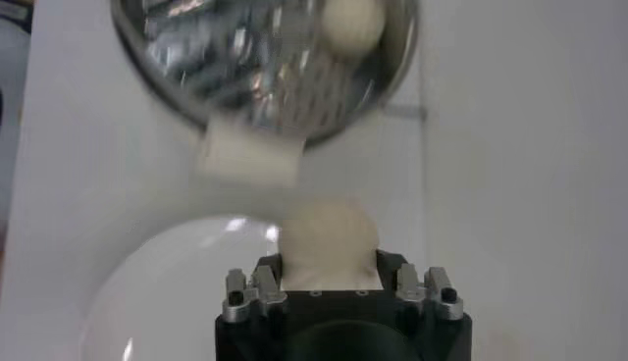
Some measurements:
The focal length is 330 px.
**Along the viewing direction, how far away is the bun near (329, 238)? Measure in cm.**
Estimated at 22.3 cm.

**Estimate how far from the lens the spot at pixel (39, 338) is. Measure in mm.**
Close to 374 mm.

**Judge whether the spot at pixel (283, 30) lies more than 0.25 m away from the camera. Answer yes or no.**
yes

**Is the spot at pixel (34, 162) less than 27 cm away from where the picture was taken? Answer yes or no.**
no

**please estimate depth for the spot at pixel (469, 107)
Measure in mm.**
It's roughly 529 mm from the lens.

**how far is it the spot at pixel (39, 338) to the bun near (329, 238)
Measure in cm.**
Roughly 38.9 cm in a straight line.

